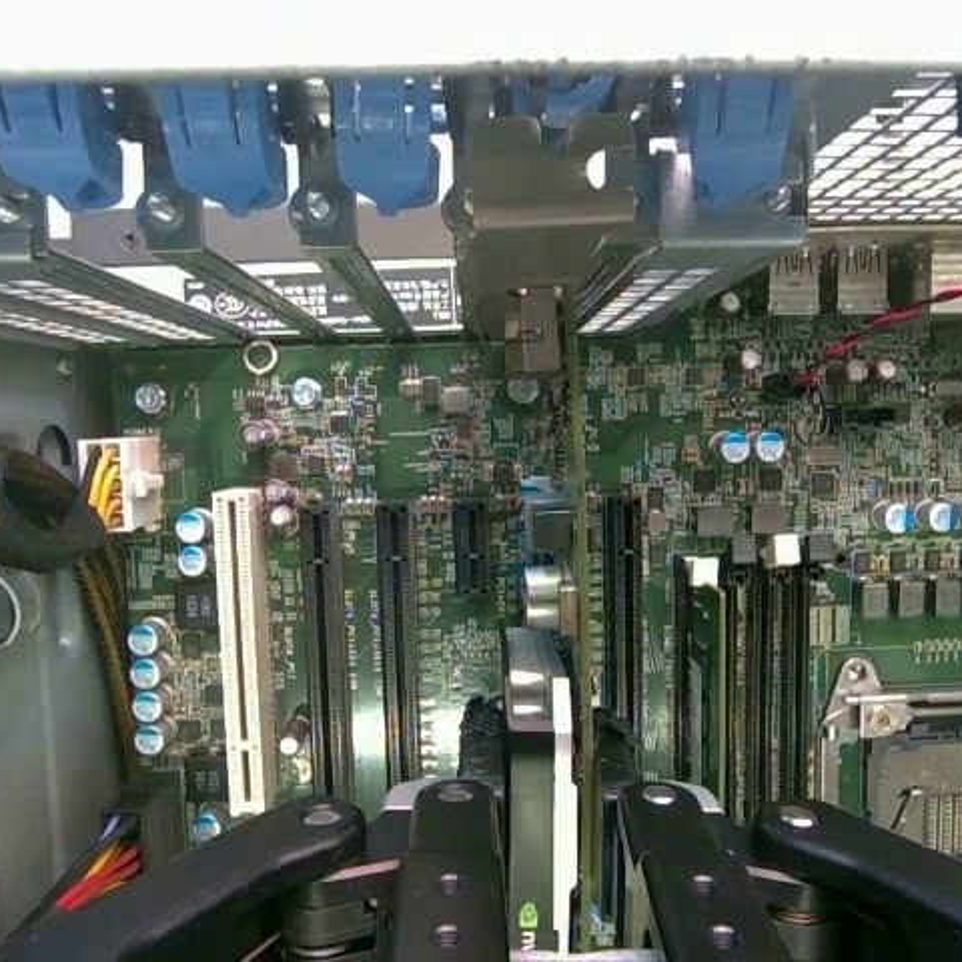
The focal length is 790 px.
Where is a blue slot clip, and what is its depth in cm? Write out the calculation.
Position in the image: (225, 143)
Opposite edges: (169, 156), (277, 131)
Span in the image = sqrt((277 - 169)^2 + (156 - 131)^2) = 111 px
Actual span ≈ 1.2 cm
Depth = focal length * actual span / span in the image = 790 * 1.2 / 111 = 8.5 cm
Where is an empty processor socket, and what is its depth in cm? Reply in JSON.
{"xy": [946, 772], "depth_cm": 22.5}
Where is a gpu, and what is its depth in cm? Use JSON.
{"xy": [538, 704], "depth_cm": 12.7}
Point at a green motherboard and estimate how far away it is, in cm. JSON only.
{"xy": [828, 500], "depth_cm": 21.9}
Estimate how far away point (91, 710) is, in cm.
20.6
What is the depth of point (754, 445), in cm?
21.6
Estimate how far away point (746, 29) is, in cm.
6.3
